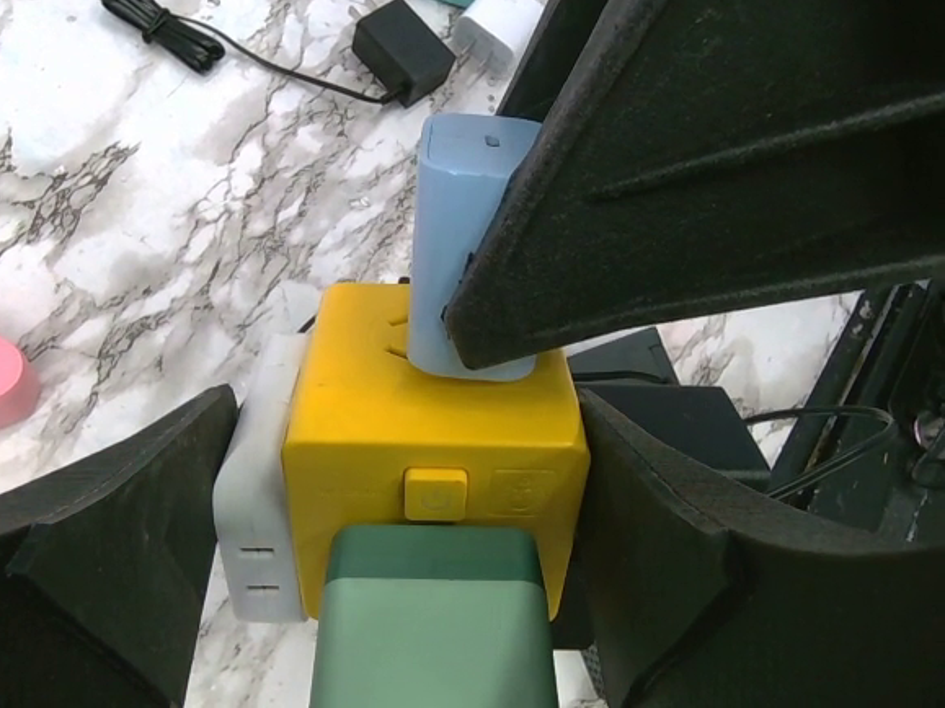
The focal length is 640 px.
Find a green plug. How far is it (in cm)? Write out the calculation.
Location: (431, 612)
Edges: (320, 615), (545, 615)
Size in pixels = 545 - 320 = 225 px
Actual size ~ 4.0 cm
Distance = focal length * actual size / size in pixels = 640 * 4.0 / 225 = 11.4 cm
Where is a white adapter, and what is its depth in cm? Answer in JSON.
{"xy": [257, 531], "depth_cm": 13.1}
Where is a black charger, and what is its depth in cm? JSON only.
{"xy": [402, 54], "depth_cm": 35.0}
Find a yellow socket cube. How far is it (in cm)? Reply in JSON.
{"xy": [431, 416], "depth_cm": 12.2}
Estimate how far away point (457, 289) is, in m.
0.113
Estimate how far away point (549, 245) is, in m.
0.103
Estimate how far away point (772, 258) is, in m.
0.099
